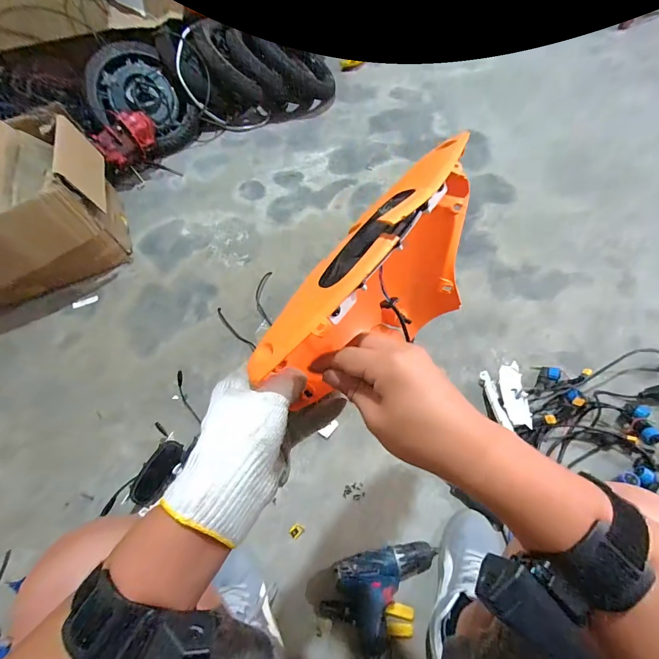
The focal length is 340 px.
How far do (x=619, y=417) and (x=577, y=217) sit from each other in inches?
25.05

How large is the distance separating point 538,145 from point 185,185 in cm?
126.6

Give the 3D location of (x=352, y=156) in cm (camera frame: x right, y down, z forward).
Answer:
(8.1, -62.2, 123.5)

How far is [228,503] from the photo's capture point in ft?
0.753

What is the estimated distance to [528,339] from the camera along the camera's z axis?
869mm

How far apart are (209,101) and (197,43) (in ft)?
0.549

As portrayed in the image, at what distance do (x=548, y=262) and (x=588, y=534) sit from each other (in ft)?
3.143

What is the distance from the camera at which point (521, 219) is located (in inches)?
41.56

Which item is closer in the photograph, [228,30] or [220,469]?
[220,469]

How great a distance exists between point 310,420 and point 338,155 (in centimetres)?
116.7

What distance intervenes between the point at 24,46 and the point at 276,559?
5.857 feet

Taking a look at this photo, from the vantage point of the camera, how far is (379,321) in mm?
384

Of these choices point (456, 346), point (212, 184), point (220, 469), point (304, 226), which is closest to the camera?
point (220, 469)

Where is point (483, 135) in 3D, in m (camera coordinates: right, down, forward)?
(0.567, -0.715, 1.267)

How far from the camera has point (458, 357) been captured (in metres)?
0.843

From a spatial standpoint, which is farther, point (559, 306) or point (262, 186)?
point (262, 186)

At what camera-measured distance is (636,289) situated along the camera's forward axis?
0.907 meters

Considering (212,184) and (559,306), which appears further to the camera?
(212,184)

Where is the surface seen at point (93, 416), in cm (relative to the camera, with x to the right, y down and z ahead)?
(-55.3, 20.4, 80.7)

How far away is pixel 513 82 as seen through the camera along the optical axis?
1.427m

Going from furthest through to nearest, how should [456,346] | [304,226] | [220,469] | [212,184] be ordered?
[212,184], [304,226], [456,346], [220,469]

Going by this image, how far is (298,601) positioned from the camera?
62.2 centimetres

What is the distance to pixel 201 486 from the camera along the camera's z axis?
228 millimetres
